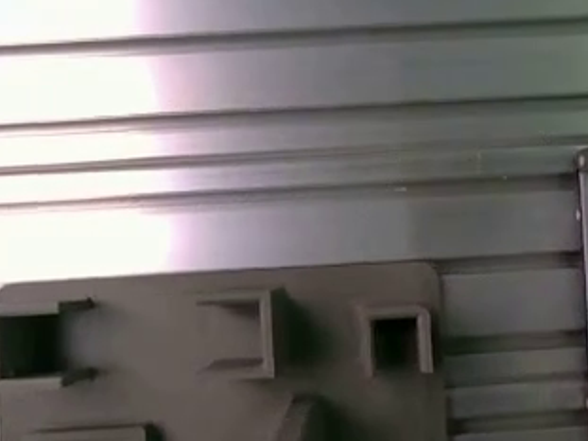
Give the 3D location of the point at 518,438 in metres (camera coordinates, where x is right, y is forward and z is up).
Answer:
(0.112, 0.361, -0.108)

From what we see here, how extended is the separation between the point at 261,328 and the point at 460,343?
0.10 meters

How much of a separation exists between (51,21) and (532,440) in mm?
319

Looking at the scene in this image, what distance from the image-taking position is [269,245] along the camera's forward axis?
0.38 m

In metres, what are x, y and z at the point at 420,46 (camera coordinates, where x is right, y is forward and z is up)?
(0.064, 0.376, 0.087)

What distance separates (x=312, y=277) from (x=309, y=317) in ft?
0.06

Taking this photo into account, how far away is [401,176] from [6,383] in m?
0.20

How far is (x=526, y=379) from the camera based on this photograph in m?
0.36

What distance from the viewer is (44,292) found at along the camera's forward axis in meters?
0.38

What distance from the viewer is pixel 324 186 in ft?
1.23

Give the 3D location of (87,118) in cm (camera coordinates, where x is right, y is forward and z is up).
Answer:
(-10.2, 38.8, 5.1)

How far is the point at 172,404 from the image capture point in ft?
1.21

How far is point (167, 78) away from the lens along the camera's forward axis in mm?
386

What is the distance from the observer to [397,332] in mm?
354

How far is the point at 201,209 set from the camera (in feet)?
1.25

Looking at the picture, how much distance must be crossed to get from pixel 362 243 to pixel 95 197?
0.14 m

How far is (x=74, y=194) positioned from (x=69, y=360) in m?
0.08

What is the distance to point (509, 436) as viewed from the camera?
361 millimetres
